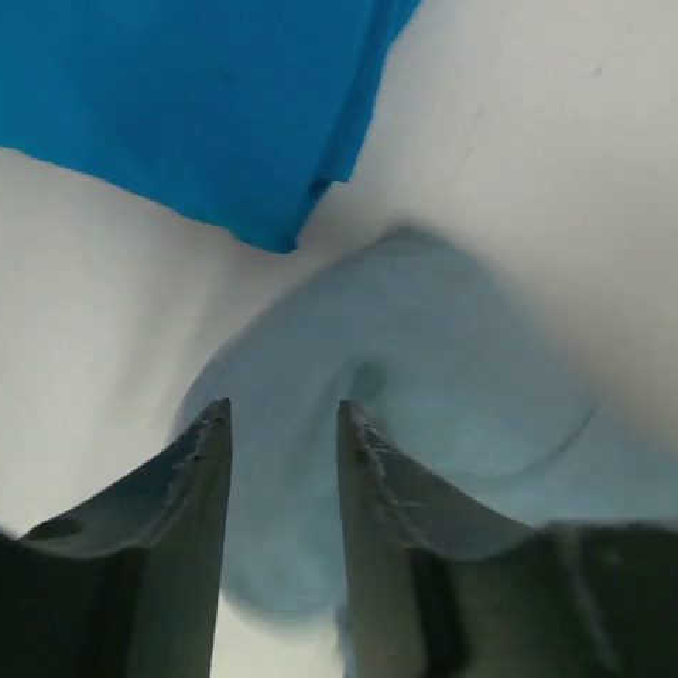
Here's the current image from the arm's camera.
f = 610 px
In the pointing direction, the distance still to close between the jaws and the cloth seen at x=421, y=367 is 3.6 in.
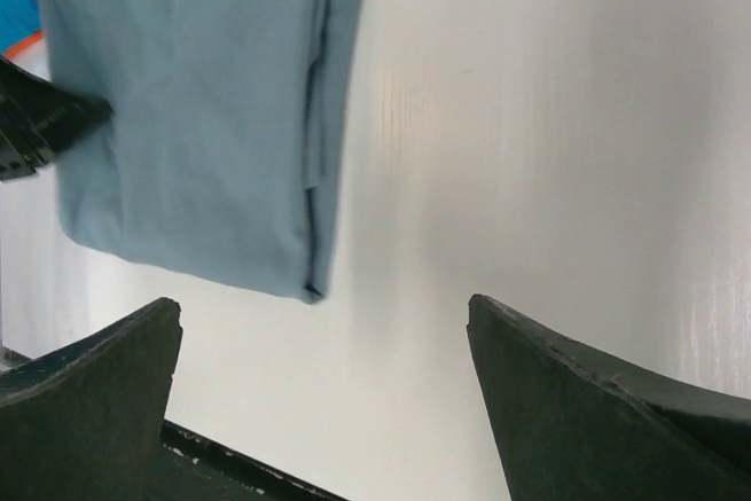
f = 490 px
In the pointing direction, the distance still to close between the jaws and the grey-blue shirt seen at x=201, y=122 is 7.8 in.
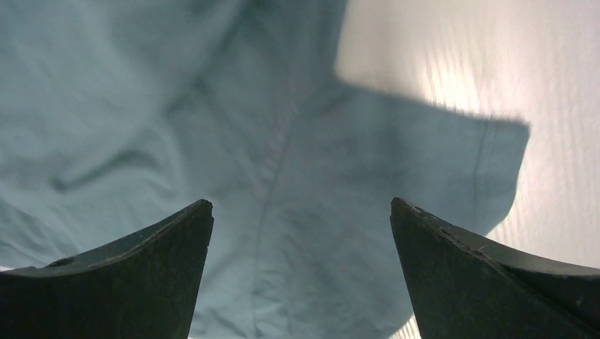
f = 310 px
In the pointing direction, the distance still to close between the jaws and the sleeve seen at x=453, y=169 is 1.6 in.
